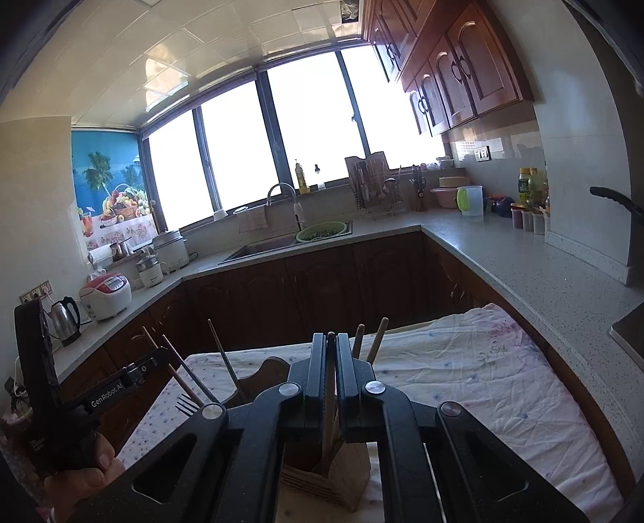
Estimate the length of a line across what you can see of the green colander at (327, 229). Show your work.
Actual size ~ 31.0 cm
Endpoints: (295, 237), (346, 225)
Apparent size = sqrt((346 - 295)**2 + (237 - 225)**2) = 52 px
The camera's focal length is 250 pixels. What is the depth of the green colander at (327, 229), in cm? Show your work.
Depth = focal length * actual size / apparent size = 250 * 31.0 / 52 = 149.0 cm
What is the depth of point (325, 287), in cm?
130.3
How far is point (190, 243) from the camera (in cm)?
189.5
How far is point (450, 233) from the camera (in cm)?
88.3
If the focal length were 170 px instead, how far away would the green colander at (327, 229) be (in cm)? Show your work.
Depth = focal length * actual size / apparent size = 170 * 31.0 / 52 = 101.3 cm
